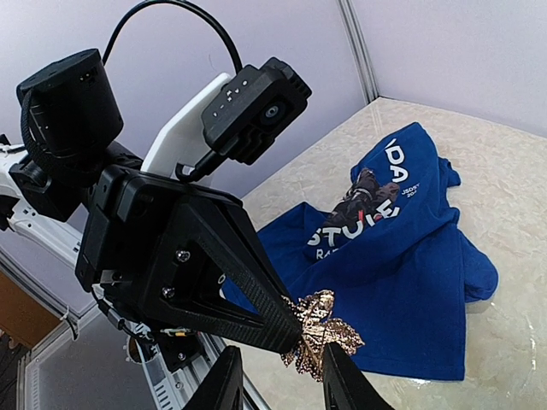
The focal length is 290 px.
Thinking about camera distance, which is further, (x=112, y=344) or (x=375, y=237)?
(x=112, y=344)

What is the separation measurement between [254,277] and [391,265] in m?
0.30

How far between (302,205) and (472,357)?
1.197ft

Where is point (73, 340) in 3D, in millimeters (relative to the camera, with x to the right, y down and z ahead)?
(-458, 306, 502)

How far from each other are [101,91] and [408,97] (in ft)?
2.56

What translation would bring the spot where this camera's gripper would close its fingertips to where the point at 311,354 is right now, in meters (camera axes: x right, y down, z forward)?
(0.013, 0.008, 0.014)

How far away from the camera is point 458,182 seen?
0.44m

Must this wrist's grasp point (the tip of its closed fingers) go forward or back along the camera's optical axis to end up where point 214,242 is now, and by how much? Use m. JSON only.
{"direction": "forward", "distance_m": 0.027}

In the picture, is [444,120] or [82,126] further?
[444,120]

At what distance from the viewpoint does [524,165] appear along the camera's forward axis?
15.81 inches

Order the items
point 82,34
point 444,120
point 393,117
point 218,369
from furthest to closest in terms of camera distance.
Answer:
point 393,117 → point 444,120 → point 82,34 → point 218,369

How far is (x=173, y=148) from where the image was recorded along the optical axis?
0.459 ft

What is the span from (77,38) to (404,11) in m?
0.70

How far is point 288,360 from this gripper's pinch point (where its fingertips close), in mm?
23

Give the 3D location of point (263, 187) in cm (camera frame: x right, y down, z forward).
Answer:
(-2.7, -4.0, 65.5)

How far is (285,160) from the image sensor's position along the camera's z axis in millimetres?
748

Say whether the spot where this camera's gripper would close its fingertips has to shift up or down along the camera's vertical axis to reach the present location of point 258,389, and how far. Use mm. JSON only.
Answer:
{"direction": "down", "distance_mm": 184}

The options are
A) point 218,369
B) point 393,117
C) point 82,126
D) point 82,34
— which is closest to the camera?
point 218,369

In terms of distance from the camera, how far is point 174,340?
0.41 meters

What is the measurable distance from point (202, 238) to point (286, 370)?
11.52 inches

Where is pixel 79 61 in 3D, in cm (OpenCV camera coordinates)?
(-11.1, -8.2, 12.5)

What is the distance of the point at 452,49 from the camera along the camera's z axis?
1.670 feet

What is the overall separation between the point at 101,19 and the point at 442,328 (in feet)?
2.36

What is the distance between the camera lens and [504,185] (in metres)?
0.40

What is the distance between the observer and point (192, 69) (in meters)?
0.53

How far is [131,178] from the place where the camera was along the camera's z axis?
0.367 feet
